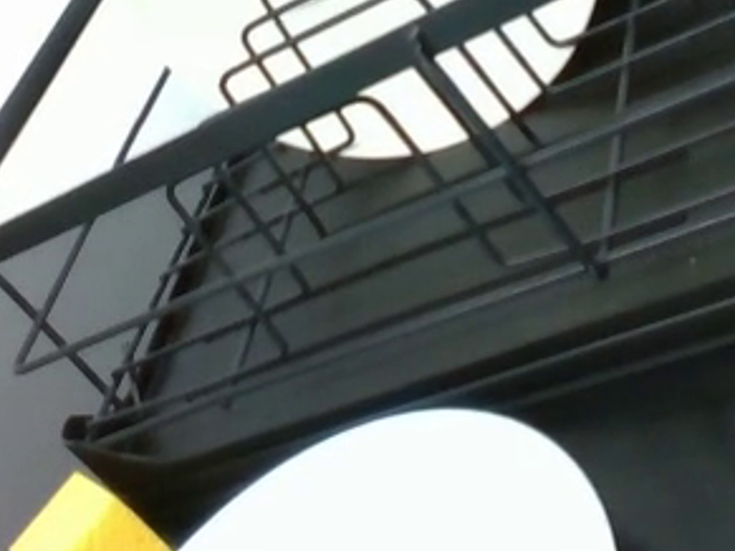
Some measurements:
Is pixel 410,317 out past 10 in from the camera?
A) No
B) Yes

B

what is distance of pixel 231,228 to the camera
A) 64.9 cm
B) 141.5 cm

A

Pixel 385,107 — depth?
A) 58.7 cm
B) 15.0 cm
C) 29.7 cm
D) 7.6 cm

A

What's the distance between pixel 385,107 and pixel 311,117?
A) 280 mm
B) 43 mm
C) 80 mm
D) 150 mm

D

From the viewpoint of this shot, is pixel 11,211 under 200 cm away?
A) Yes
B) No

A

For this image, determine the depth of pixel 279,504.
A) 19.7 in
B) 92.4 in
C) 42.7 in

A

